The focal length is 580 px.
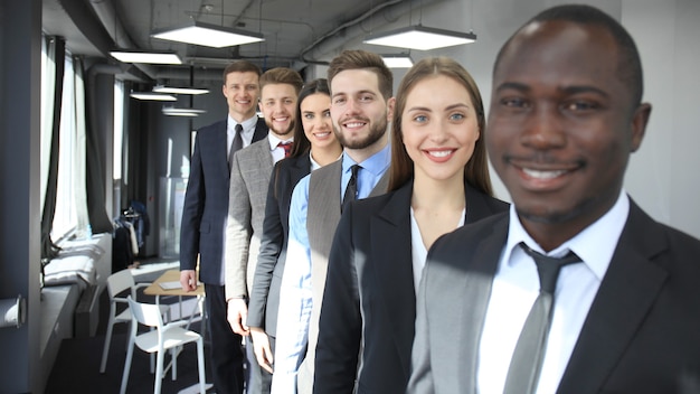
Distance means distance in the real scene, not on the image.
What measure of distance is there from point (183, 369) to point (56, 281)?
80.9 inches

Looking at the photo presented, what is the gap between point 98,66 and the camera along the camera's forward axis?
9.95 metres

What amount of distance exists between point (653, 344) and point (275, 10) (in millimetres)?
10218

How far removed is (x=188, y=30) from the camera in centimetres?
446

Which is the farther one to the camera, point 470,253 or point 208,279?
point 208,279

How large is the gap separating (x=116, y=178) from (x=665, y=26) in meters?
11.2

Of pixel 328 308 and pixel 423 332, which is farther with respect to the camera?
pixel 328 308

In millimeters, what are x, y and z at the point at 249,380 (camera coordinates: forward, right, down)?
(3240, -556, 1015)

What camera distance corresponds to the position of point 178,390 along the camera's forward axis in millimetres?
5297

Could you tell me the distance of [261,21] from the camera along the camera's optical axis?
36.1ft

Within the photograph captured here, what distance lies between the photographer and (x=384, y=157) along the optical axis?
1.99 meters

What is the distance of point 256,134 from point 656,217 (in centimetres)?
358

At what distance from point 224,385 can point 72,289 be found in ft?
13.2

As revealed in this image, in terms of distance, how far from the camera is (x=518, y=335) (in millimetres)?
948

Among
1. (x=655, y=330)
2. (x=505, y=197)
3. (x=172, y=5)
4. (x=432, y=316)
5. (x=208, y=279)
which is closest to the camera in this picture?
(x=655, y=330)

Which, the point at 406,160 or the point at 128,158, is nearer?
the point at 406,160

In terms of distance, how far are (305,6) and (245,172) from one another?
7.48 meters

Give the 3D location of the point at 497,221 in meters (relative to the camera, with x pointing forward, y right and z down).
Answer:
(1.13, 0.28, 0.05)

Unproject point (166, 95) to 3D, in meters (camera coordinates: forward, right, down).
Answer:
(11.37, -3.58, -1.97)

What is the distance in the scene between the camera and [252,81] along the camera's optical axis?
3.56 meters

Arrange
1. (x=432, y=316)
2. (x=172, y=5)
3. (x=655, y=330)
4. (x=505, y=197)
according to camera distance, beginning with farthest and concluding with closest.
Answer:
(x=172, y=5)
(x=505, y=197)
(x=432, y=316)
(x=655, y=330)

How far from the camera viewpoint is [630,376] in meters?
0.78

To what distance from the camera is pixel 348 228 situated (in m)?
1.53
